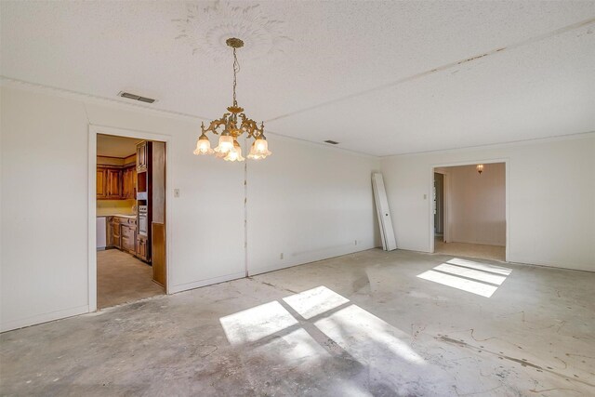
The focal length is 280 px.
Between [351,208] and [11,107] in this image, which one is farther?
[351,208]

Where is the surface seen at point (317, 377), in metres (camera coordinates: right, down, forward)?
(0.15, 1.31, 2.07)

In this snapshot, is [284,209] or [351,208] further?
[351,208]

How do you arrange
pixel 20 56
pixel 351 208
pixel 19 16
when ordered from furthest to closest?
1. pixel 351 208
2. pixel 20 56
3. pixel 19 16

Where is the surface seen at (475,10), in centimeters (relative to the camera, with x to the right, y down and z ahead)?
(112, -118, 178)

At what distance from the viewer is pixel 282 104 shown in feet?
11.6

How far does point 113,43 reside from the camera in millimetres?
2139

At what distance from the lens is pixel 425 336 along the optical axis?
268 cm

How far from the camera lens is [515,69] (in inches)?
101

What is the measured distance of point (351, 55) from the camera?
2.34 metres

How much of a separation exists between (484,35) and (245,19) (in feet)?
5.59

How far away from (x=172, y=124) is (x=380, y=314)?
142 inches

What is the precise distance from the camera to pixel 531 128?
4.61 meters

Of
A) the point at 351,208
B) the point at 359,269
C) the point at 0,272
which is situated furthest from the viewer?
the point at 351,208

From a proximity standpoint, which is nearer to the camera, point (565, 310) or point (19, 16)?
point (19, 16)

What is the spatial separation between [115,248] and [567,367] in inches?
342

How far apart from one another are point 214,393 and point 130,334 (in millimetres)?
1357

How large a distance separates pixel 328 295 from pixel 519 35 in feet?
10.7

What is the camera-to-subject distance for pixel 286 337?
2.68m

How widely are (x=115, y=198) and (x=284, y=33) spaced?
7.83 metres

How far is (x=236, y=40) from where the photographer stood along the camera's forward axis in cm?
208

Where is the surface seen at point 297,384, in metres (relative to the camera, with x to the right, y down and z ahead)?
(0.00, 1.31, 2.00)

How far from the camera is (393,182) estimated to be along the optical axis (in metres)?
7.43
